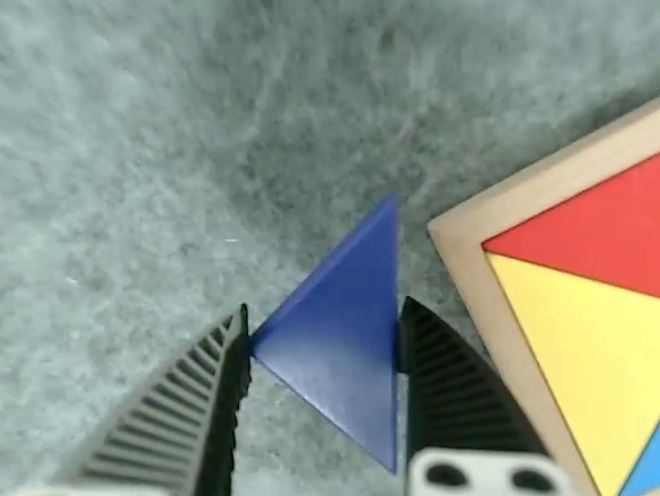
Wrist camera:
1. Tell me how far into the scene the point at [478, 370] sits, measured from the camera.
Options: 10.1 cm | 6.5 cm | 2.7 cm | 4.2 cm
10.1 cm
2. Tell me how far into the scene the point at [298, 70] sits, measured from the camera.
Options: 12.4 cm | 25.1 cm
12.4 cm
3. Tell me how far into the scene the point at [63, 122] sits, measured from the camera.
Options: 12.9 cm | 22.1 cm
12.9 cm
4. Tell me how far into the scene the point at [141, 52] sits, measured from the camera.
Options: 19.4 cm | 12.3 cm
12.3 cm
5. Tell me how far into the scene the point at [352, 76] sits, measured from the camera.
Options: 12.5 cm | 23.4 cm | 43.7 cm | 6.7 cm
12.5 cm
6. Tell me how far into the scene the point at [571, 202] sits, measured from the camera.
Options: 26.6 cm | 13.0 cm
13.0 cm
